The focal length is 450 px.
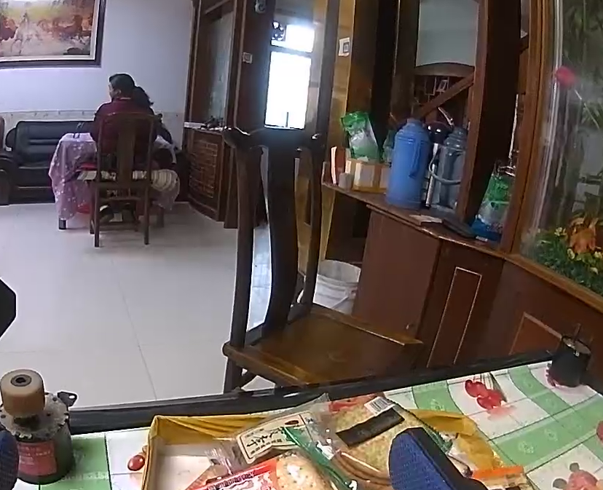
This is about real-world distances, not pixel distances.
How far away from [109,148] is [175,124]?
7.313 feet

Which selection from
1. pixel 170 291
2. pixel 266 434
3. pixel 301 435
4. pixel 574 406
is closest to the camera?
pixel 301 435

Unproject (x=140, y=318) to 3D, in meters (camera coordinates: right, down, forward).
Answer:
(-0.788, 0.360, 2.091)

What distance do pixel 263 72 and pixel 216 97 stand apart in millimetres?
1144

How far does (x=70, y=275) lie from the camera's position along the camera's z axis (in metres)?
2.445

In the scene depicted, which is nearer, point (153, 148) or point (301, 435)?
point (301, 435)

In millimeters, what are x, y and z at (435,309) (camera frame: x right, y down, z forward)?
(494, 217, 1570)

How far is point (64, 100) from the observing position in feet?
14.280

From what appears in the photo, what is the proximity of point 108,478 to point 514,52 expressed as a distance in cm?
182.6

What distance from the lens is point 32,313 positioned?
75.51 inches

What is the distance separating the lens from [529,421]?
472mm

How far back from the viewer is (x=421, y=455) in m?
0.095

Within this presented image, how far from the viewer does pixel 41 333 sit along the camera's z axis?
1.767 metres

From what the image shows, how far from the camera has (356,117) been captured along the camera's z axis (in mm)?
2053

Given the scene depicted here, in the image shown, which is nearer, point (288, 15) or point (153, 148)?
point (153, 148)

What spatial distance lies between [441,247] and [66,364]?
59.84 inches

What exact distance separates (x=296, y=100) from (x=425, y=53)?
1.695 meters

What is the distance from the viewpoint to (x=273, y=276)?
3.758ft

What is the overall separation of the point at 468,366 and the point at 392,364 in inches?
22.48

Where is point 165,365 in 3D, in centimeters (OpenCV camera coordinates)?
(-55.5, 49.7, 174.8)

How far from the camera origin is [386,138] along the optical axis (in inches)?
84.60

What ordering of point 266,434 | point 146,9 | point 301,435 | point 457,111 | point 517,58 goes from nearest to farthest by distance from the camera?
point 301,435 < point 266,434 < point 517,58 < point 457,111 < point 146,9

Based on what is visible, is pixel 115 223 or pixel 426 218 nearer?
pixel 426 218
